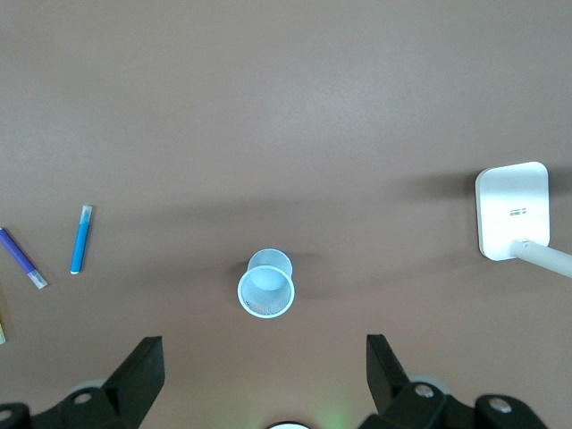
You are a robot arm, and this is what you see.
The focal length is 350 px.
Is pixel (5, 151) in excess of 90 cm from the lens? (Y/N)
N
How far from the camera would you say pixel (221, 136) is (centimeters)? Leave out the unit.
59.7
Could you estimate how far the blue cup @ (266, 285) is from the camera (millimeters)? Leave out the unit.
637
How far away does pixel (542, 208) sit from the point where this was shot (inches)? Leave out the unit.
23.7
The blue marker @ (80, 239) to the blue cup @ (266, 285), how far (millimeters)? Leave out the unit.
346
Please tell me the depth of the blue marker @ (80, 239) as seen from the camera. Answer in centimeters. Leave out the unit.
62.1
